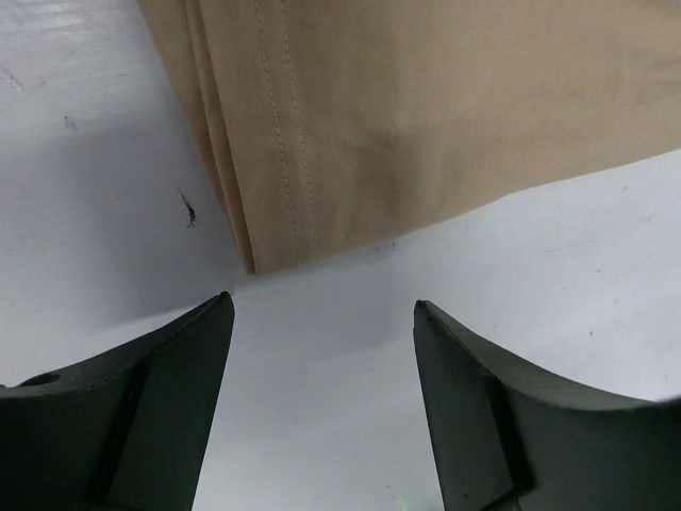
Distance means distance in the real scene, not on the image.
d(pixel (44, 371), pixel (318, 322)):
104 mm.
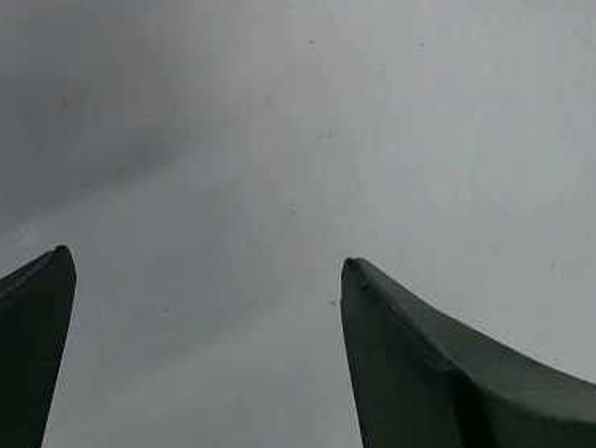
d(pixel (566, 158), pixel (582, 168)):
16 mm.
